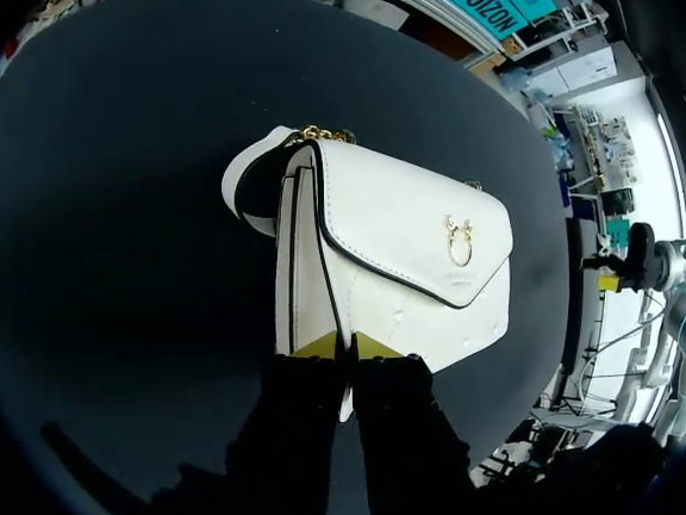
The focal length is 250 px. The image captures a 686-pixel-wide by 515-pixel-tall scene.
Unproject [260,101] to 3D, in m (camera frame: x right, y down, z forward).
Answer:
(-0.064, -0.119, 0.160)

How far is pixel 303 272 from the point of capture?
112 mm

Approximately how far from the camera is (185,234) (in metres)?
0.136

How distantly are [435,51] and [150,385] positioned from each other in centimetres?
51.6

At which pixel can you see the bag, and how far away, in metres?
[395,247], 0.117 metres

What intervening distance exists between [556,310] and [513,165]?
37.5 centimetres

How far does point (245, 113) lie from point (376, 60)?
170 millimetres

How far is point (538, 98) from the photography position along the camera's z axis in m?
2.289

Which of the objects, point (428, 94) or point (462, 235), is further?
point (428, 94)

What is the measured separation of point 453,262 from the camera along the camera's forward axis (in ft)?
0.437

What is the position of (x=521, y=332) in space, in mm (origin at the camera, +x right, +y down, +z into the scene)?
(289, 126, 325)

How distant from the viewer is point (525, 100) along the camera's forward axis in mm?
2449

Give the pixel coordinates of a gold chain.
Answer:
(317, 132)

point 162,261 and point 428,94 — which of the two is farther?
point 428,94

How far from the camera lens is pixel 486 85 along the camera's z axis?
1.128 feet

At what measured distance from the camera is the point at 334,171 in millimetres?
109

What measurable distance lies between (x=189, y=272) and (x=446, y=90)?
363mm

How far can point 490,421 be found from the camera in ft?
0.942

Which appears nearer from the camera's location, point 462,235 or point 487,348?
point 462,235
